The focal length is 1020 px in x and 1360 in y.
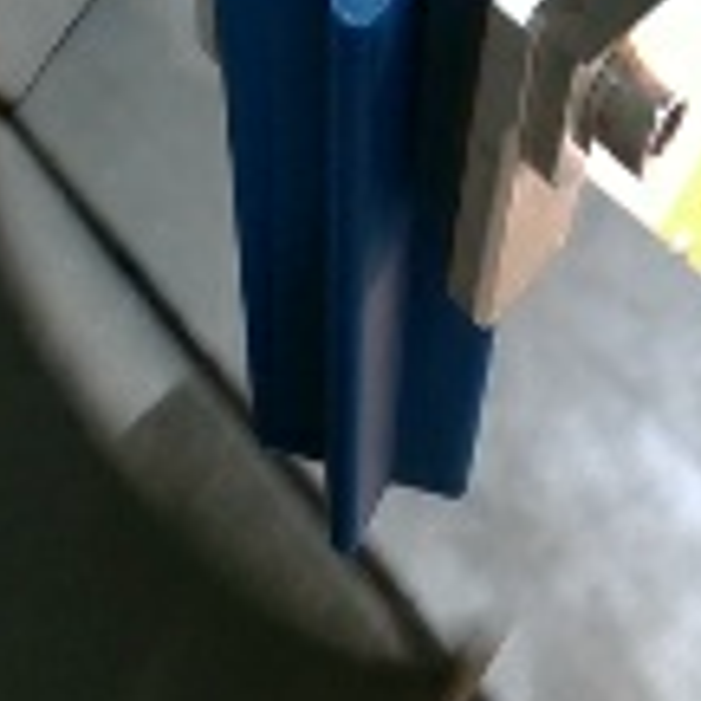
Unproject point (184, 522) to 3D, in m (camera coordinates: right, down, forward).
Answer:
(-0.021, 0.016, 0.129)

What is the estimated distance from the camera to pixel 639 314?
0.440m

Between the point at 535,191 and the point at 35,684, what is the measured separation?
0.083 metres

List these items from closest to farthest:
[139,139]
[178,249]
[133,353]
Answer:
[133,353], [178,249], [139,139]

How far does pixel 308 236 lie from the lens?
5.47 inches

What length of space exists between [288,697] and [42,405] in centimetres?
5.0

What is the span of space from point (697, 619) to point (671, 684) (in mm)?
24

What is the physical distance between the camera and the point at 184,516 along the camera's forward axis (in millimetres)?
130

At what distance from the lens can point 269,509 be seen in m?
0.240

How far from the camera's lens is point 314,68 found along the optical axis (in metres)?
0.126

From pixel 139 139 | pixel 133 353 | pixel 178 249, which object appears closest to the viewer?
pixel 133 353

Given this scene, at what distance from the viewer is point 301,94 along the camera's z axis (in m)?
0.127

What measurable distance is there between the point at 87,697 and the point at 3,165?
339 mm

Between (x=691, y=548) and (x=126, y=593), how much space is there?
0.953 feet

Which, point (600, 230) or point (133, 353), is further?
point (600, 230)

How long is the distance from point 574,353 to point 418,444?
0.900 feet

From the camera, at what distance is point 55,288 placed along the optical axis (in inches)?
14.54

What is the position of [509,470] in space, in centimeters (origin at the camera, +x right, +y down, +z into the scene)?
(6.0, 3.4, 39.0)

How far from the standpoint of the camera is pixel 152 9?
1.761 feet

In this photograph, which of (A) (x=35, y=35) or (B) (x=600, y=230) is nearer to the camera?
(B) (x=600, y=230)

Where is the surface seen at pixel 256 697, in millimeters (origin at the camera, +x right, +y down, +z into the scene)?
(-11, 31, 120)

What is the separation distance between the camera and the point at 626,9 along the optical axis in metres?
0.101

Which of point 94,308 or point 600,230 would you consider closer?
point 94,308
